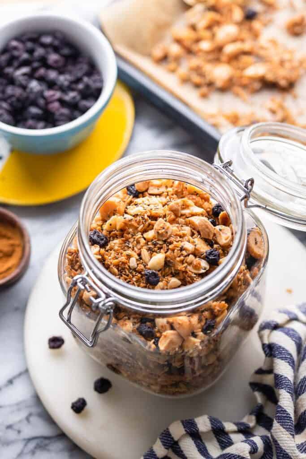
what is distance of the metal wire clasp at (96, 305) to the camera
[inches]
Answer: Maybe 19.6 inches.
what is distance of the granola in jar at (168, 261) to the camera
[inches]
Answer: Maybe 20.4 inches.
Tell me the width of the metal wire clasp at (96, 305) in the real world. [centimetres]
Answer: Probably around 3.4 centimetres.
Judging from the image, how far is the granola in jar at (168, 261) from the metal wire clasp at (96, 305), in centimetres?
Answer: About 5.3 centimetres, straight-line.
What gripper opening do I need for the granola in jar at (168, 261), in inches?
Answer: It's about 4.7 inches across.
